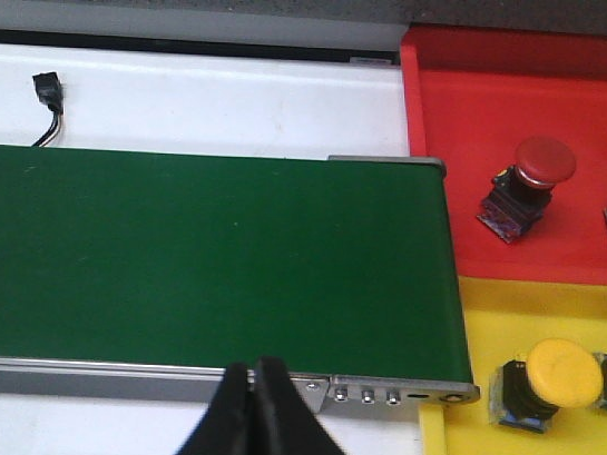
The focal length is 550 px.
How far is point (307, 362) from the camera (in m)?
0.301
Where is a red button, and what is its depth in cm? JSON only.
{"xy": [545, 160], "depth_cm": 35.9}
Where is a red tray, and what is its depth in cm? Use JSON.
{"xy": [485, 89], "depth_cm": 49.7}
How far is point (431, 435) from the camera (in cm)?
32.1
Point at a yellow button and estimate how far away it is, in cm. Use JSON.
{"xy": [561, 369], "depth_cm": 28.8}
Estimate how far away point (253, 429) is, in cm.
8.9
